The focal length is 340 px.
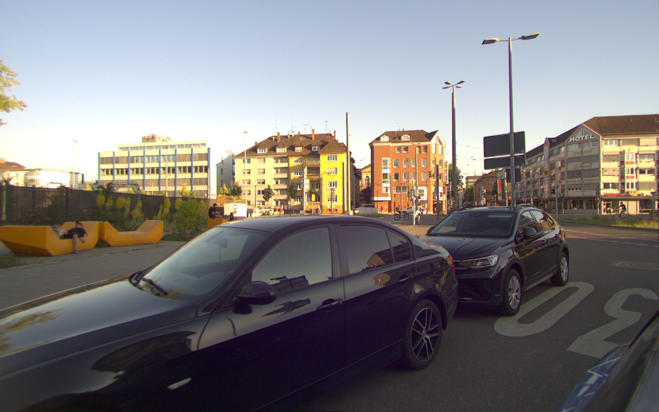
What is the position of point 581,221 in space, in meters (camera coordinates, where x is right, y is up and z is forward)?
(20.73, -1.54, 27.58)

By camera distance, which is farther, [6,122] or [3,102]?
[6,122]

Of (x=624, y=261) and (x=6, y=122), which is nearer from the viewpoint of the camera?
(x=624, y=261)

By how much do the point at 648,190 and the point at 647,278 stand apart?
89.5m

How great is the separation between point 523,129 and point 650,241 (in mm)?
6424

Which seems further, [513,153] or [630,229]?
[630,229]

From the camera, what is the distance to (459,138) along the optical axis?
36740 millimetres

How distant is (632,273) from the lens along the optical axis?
281 inches

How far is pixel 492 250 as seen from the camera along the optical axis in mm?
4702

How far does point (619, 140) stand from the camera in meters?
74.2

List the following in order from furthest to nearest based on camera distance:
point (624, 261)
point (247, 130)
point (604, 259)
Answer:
point (247, 130) > point (604, 259) > point (624, 261)

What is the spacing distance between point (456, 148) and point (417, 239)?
35381mm

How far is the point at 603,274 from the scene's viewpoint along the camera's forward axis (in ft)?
23.4

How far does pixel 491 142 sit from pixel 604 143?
78084 mm

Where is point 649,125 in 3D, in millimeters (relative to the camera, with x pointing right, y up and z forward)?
(69655, 15774, 73201)

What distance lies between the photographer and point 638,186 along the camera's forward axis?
2829 inches

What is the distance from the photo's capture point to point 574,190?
78.1 meters

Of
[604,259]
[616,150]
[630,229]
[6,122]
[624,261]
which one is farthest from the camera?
[616,150]

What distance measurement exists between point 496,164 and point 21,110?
3190 centimetres

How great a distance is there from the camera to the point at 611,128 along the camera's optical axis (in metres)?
74.1

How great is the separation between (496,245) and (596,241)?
13.3m

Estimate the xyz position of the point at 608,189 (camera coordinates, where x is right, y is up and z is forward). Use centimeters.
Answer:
(6094, 268, 7335)

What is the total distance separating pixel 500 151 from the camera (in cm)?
1576
